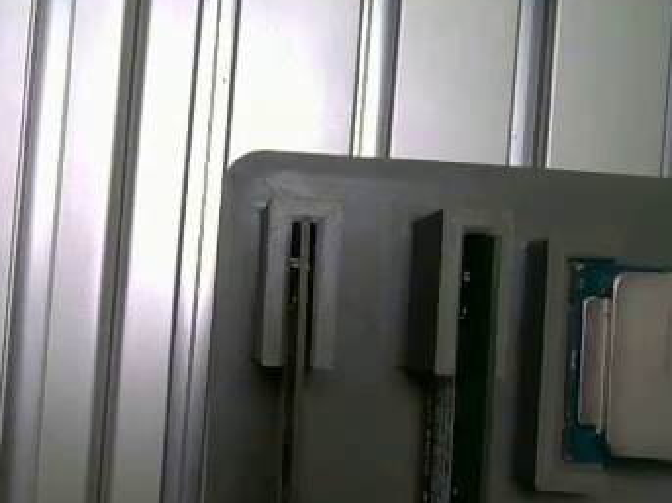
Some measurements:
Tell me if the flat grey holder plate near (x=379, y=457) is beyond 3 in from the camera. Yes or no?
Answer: Yes
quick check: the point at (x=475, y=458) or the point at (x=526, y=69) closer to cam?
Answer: The point at (x=475, y=458)
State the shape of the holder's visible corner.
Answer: The holder's visible corner is rounded.
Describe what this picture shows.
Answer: A dark grey holder with raised slots holds thin upright boards and a chip with a metal cover, resting on a grooved metallic surface.
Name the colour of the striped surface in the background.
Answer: The background surface is silver.
